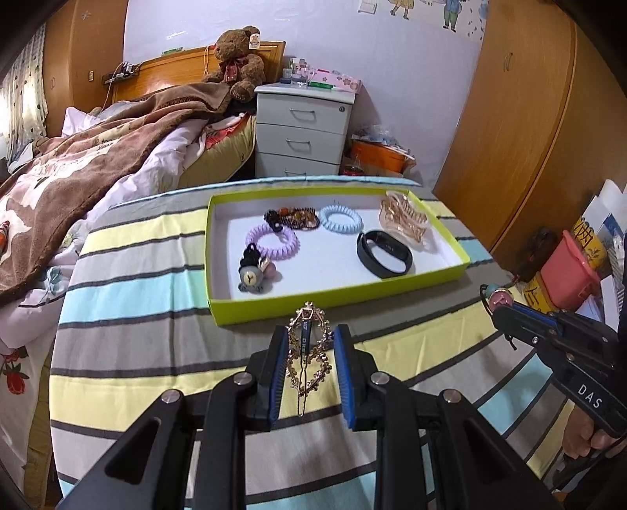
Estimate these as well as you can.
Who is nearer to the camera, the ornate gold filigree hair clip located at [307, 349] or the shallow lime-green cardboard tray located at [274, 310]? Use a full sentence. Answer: Comparing the ornate gold filigree hair clip located at [307, 349] and the shallow lime-green cardboard tray located at [274, 310], the smaller distance from the camera belongs to the ornate gold filigree hair clip.
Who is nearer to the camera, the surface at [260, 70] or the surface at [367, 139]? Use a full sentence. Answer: Comparing the surface at [260, 70] and the surface at [367, 139], the smaller distance from the camera belongs to the surface at [260, 70].
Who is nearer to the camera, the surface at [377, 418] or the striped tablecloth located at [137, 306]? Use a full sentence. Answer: Comparing the surface at [377, 418] and the striped tablecloth located at [137, 306], the smaller distance from the camera belongs to the surface at [377, 418].
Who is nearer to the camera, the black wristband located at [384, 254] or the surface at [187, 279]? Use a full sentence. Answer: Comparing the black wristband located at [384, 254] and the surface at [187, 279], the smaller distance from the camera belongs to the surface at [187, 279].
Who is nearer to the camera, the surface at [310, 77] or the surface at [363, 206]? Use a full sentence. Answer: Comparing the surface at [310, 77] and the surface at [363, 206], the smaller distance from the camera belongs to the surface at [363, 206].
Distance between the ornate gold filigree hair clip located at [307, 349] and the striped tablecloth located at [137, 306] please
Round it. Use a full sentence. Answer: The segment joining the ornate gold filigree hair clip located at [307, 349] and the striped tablecloth located at [137, 306] has a length of 17 cm.
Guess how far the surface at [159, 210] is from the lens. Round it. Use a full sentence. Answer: From where the picture was taken, the surface at [159, 210] is about 27 cm away.
